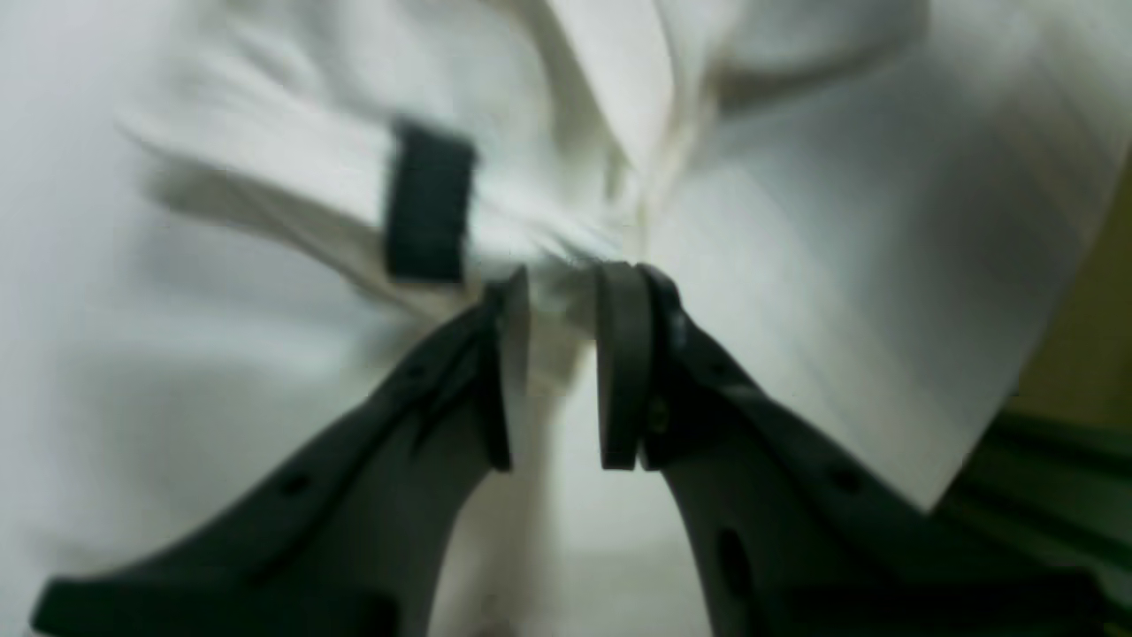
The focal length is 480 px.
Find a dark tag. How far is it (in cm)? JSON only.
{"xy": [431, 203], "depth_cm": 12.1}
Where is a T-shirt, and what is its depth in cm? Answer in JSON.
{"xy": [519, 130], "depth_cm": 12.4}
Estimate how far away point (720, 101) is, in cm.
15.3
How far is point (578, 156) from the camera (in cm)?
12.5
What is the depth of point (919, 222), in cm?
15.8
